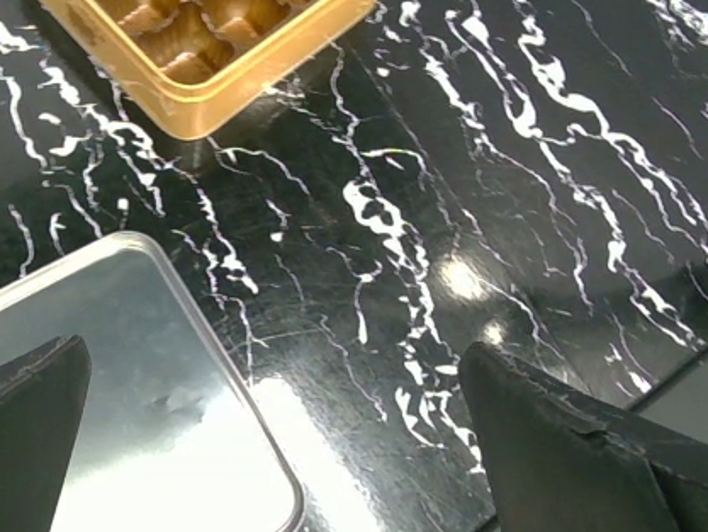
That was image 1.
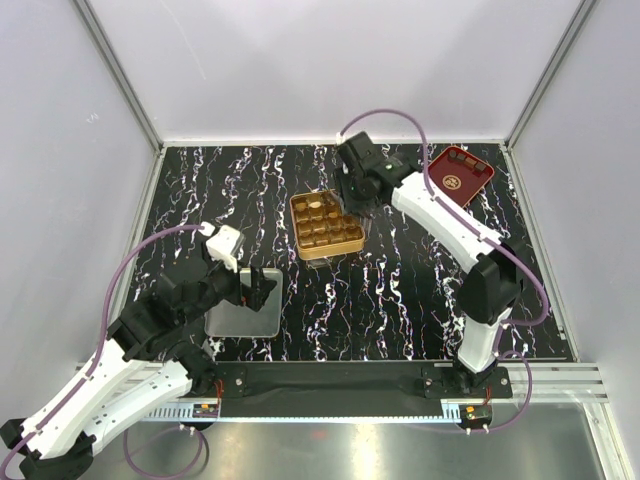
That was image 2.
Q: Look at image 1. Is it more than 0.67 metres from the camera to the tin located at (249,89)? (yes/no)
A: no
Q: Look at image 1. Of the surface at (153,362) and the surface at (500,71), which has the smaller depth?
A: The surface at (153,362), it seems.
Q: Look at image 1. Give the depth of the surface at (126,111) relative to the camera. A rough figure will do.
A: 0.38 metres or so.
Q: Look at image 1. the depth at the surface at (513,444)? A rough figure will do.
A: Looks like 0.13 metres.
